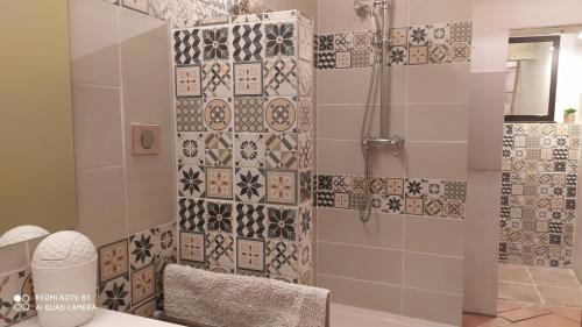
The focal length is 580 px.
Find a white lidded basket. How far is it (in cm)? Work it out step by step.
Location: (64, 279)
Opposite edges: (63, 326), (66, 232)
Span in the image = √((66 − 63)² + (326 − 232)²) = 94 px
True span ≈ 24.0 cm
Depth = focal length × true span ÷ span in the image = 580 × 24.0 ÷ 94 = 148.1 cm
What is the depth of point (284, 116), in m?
1.810
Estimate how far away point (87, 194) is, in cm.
168.3
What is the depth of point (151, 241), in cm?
193.1
